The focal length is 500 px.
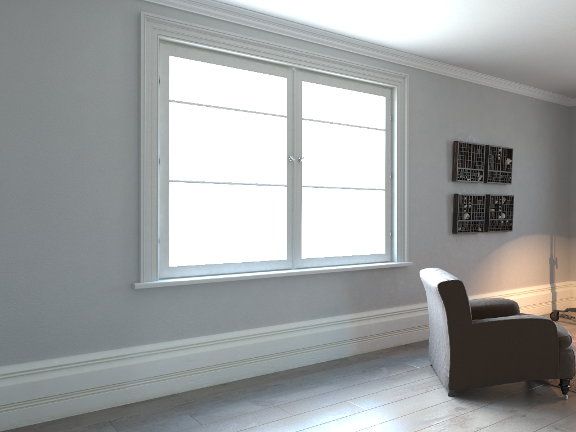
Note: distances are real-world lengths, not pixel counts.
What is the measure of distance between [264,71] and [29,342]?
98.1 inches

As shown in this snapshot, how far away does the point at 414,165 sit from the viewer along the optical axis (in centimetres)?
485

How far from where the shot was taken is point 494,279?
18.4 ft

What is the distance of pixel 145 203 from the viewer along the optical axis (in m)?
3.31

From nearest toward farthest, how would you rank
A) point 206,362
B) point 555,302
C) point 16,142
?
point 16,142 → point 206,362 → point 555,302

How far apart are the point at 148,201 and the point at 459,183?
3.35 meters

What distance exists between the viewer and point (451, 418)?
9.83 feet

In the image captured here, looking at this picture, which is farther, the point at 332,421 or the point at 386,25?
the point at 386,25

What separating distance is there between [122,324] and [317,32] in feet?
8.87

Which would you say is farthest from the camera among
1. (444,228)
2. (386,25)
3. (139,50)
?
(444,228)

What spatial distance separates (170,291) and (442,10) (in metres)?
2.84

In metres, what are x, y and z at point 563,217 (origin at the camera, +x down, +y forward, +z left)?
(0.06, 6.48, -3.58)

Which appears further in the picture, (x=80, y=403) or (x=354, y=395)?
(x=354, y=395)

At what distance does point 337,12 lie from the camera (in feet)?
12.2

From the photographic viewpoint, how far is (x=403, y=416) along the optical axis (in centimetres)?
303

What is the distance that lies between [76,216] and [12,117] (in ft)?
2.21

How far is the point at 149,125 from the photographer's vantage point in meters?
3.33

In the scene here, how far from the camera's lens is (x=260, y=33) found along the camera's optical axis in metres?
3.85

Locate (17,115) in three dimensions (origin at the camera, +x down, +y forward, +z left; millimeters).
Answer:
(-568, 2901, 1572)

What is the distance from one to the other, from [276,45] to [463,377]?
2.77m

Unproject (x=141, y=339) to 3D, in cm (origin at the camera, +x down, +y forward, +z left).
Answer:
(84, 331, 97)

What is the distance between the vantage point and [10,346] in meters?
2.88

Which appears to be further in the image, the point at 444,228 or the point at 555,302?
the point at 555,302
